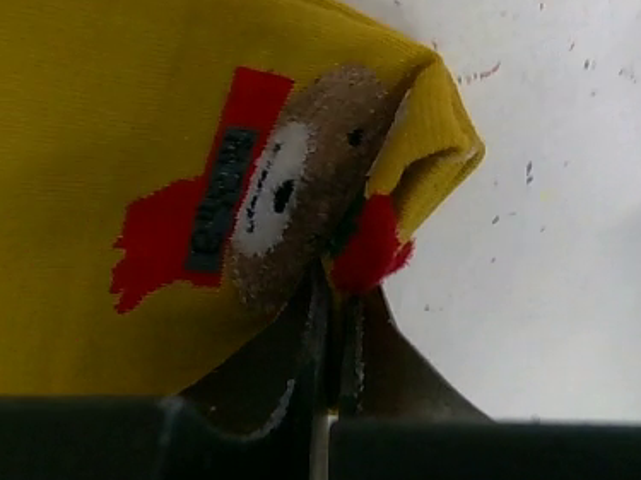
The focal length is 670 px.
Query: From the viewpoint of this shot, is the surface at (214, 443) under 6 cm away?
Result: Yes.
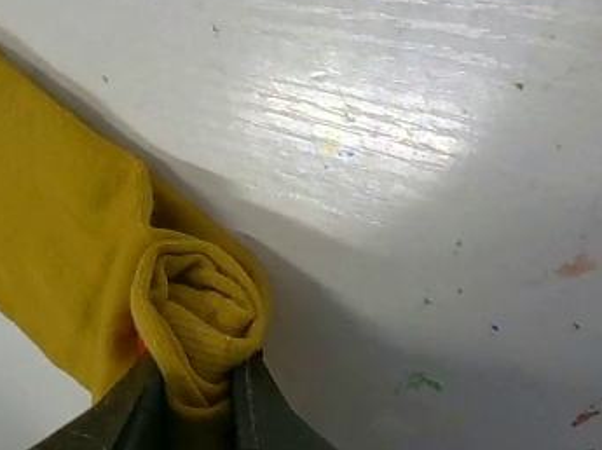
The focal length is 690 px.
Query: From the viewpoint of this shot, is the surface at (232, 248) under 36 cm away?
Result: Yes.
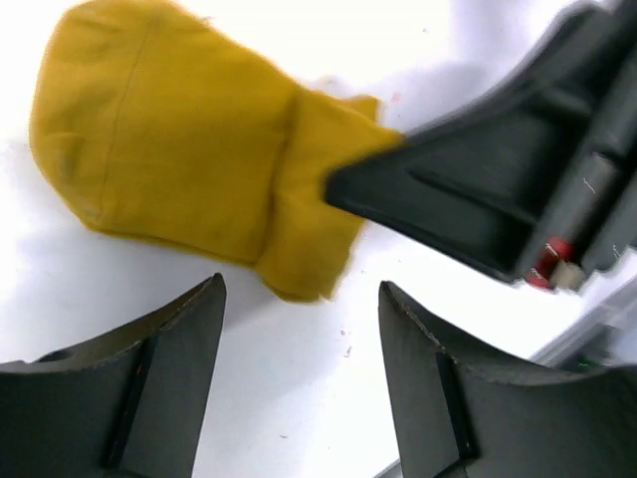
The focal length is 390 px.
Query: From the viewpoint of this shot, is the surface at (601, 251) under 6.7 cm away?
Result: No.
